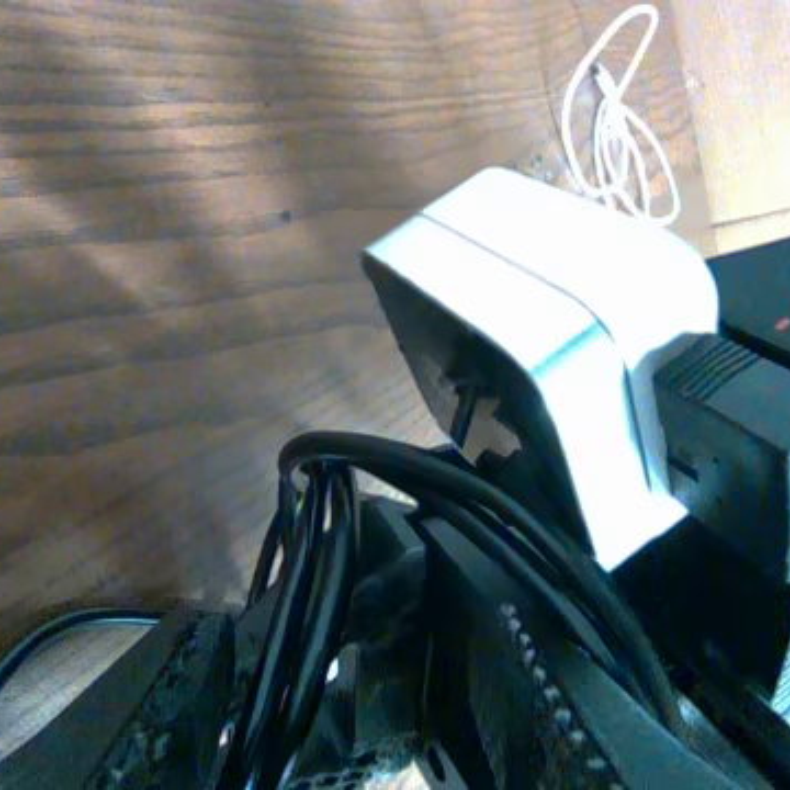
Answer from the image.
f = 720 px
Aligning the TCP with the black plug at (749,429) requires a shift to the right.
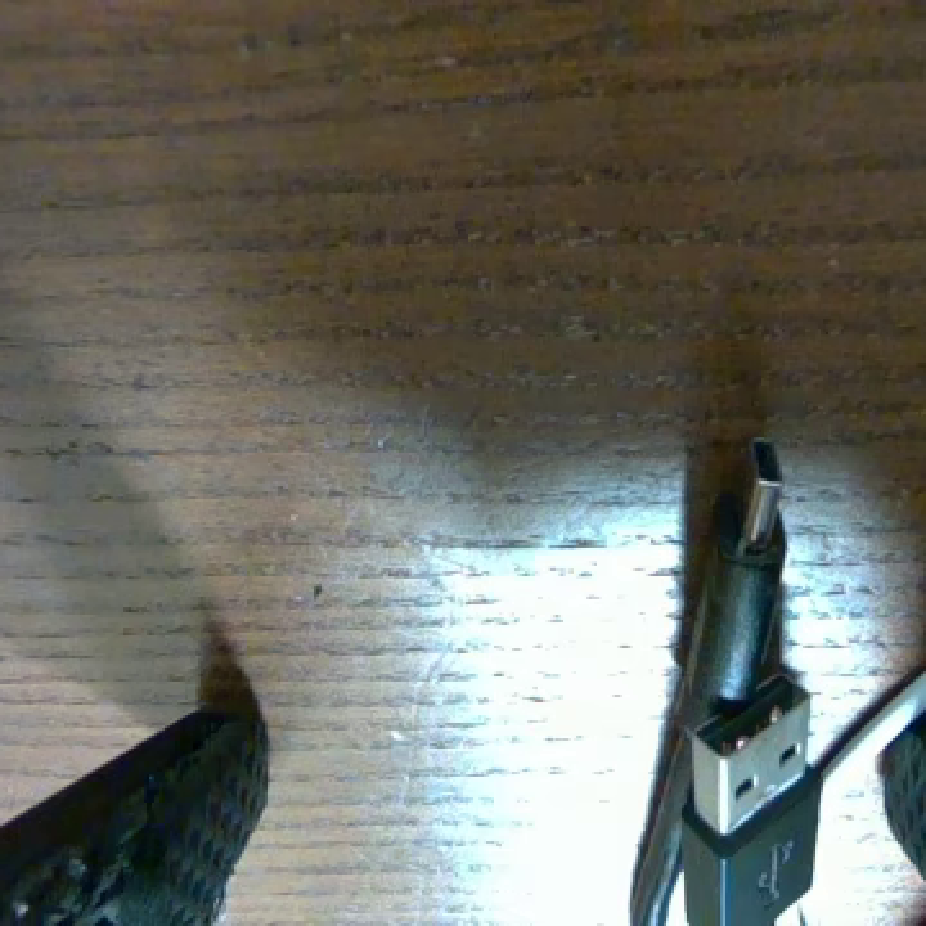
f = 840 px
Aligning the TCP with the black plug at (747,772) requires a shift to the right.
